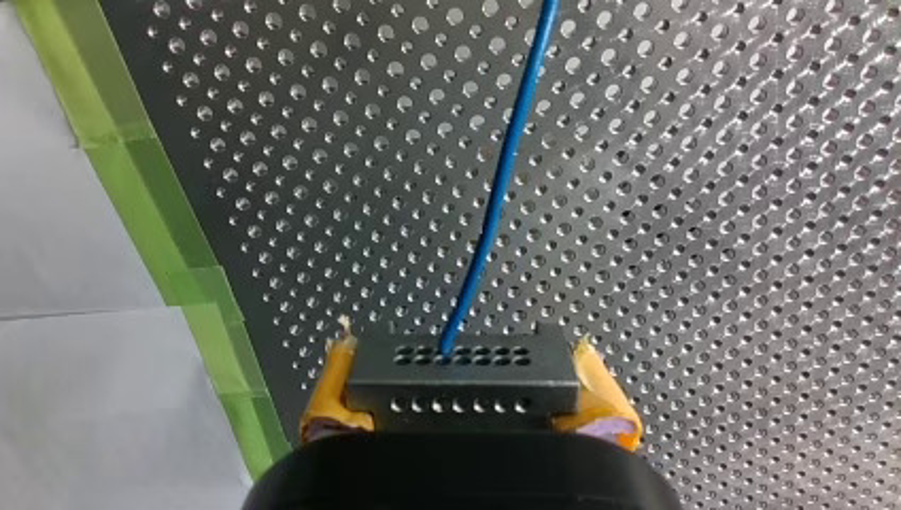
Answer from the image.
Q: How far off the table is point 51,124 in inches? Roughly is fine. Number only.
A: 0
